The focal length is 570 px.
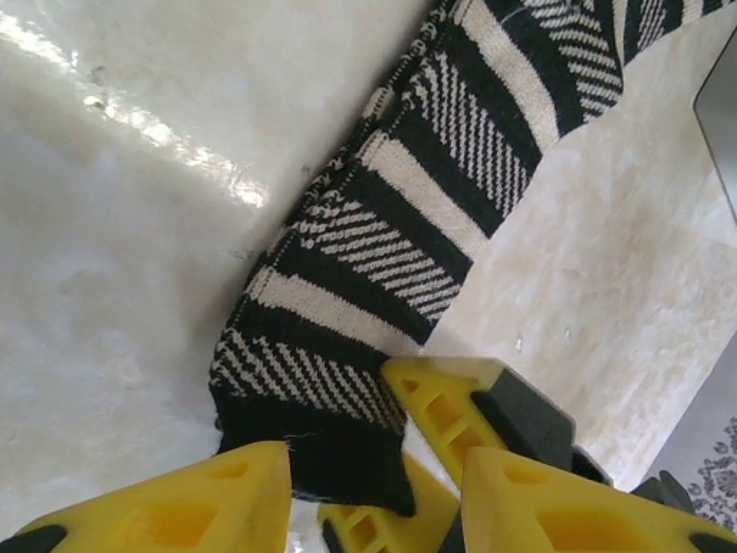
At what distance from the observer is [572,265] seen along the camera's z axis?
0.954 feet

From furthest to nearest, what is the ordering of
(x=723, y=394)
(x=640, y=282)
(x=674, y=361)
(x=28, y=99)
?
(x=723, y=394) > (x=674, y=361) > (x=640, y=282) > (x=28, y=99)

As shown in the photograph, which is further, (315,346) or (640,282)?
(640,282)

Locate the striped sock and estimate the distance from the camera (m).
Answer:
(440,175), 0.174 m

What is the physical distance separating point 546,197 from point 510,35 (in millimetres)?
94

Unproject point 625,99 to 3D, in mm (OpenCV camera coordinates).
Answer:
(117, -80, 254)

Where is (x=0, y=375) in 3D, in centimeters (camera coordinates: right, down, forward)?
(-8.2, 2.2, 12.5)

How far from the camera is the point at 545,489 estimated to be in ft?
0.245

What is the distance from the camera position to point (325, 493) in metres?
0.160

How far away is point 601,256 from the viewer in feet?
1.016

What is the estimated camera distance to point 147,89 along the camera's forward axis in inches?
4.69

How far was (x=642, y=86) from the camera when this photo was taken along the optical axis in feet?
0.848

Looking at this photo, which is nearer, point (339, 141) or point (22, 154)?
point (22, 154)

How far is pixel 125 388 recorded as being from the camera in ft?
0.485

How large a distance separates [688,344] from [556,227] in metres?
0.355

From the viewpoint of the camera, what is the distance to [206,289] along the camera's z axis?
0.494 ft

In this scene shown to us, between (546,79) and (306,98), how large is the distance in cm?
8.7

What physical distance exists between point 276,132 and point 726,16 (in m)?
0.268
